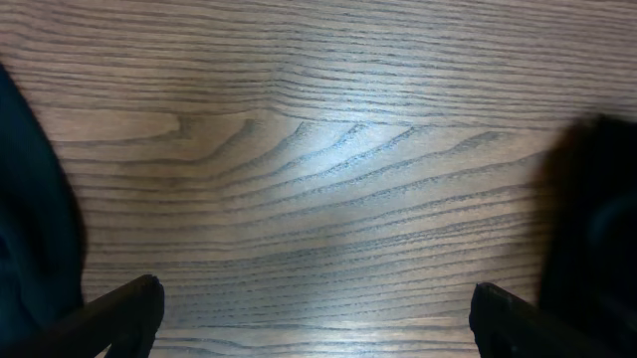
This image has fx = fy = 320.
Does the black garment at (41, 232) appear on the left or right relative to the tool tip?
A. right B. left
B
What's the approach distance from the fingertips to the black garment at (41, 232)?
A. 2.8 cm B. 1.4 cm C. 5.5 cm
C
